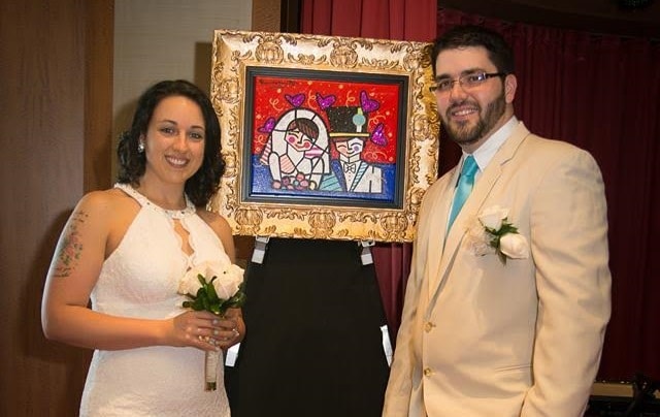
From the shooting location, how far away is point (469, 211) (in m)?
1.88

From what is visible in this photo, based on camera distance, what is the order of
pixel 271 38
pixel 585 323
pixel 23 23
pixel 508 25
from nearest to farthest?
pixel 585 323, pixel 271 38, pixel 23 23, pixel 508 25

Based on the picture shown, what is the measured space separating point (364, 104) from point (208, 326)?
3.70 feet

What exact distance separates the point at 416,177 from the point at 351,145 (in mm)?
290

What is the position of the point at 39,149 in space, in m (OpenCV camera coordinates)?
(-1.38, -0.28, 3.05)

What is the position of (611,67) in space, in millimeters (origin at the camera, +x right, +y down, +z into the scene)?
(2440, -1222, 5566)

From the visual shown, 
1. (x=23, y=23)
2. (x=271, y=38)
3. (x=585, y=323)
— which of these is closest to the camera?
(x=585, y=323)

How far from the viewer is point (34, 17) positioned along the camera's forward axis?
3.00 meters

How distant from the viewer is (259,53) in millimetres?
2514

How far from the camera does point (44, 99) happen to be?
303 centimetres

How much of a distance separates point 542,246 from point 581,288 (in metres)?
0.14

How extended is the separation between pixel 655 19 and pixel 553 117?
1.08 metres

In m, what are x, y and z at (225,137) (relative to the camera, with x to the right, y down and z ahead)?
(-0.41, -0.27, 2.49)

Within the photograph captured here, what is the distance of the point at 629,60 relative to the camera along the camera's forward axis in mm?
5609

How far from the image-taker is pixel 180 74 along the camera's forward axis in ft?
11.0

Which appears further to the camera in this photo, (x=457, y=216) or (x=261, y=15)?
(x=261, y=15)

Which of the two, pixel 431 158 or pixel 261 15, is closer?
pixel 431 158

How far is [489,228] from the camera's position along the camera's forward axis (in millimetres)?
1722

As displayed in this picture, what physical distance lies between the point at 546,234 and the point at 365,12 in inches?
65.0

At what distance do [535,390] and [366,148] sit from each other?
1198 millimetres

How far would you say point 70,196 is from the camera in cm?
309

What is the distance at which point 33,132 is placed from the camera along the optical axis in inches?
120
